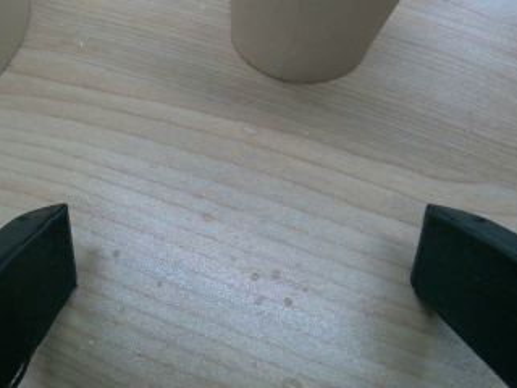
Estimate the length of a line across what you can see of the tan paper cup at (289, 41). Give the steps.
Physical span ≈ 4.8 cm
Edges: (233, 41), (372, 41)
Span in the image = 372 - 233 = 139 px
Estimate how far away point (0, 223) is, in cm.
10.5
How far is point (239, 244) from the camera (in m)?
0.103
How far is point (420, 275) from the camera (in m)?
0.087
